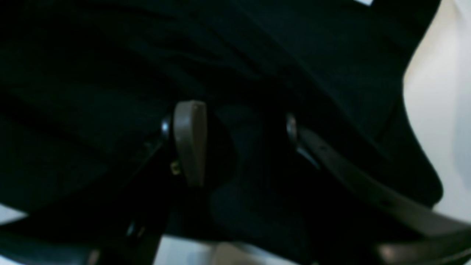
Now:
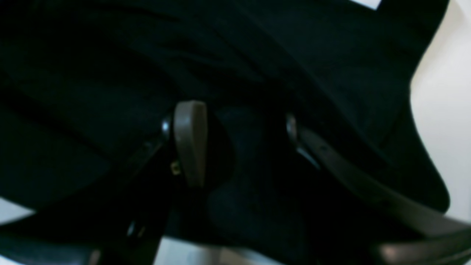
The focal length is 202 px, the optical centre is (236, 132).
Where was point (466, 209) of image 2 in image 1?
[436, 153]
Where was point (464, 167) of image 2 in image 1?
[433, 112]
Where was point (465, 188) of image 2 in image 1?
[434, 132]
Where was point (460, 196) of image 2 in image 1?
[430, 140]
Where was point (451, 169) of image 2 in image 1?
[420, 114]
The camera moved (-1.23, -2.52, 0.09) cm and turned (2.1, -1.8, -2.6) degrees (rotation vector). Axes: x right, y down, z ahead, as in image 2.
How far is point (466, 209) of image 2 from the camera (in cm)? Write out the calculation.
Match in image 1: (436, 153)
Lens distortion: too large to triangulate
Estimated depth ≈ 12.8 cm
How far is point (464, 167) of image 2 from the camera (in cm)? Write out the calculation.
Match in image 1: (433, 112)
Lens distortion: too large to triangulate
Estimated depth ≈ 12.9 cm
